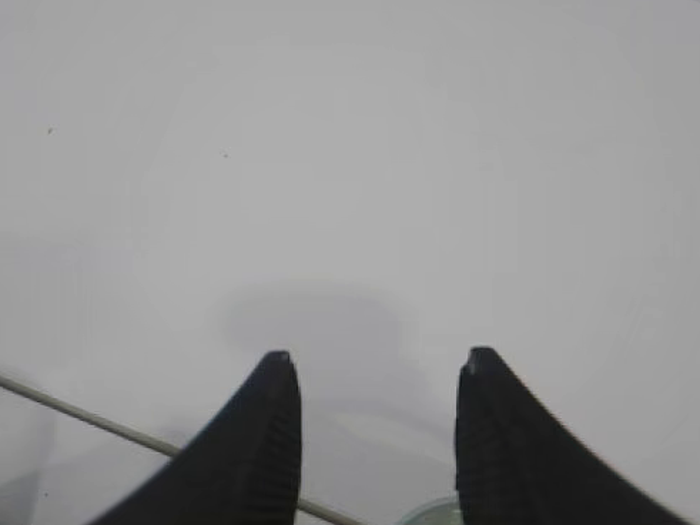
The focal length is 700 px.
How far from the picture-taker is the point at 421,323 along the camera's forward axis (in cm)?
39.9

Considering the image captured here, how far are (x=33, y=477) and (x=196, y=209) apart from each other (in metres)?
0.179

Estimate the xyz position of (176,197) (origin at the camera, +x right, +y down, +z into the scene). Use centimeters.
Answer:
(-11.1, -4.2, 45.2)

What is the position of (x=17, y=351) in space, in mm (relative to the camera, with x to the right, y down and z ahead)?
(-170, 45, 374)

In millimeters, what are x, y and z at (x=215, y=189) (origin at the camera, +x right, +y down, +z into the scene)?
(-87, -48, 459)

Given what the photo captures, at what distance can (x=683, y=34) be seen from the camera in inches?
24.43

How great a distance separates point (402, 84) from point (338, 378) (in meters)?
0.270

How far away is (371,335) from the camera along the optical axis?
15.42 inches

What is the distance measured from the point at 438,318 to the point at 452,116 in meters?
0.191

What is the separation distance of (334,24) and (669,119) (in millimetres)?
287

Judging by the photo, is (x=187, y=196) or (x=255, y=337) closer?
(x=255, y=337)

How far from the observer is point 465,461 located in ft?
0.369

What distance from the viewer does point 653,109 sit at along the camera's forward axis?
1.792 feet

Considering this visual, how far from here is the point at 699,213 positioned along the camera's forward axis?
1.546 ft

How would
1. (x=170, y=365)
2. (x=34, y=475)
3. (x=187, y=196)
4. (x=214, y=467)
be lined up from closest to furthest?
(x=214, y=467), (x=34, y=475), (x=170, y=365), (x=187, y=196)

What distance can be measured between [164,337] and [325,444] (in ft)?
0.347

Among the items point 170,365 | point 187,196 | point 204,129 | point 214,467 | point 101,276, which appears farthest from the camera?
point 204,129

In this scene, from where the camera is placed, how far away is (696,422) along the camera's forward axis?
0.369 meters

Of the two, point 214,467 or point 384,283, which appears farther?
point 384,283

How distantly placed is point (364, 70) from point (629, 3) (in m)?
0.289

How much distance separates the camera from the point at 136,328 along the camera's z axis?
1.268 ft

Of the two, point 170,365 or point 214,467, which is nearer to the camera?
point 214,467

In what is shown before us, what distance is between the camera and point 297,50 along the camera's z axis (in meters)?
0.567
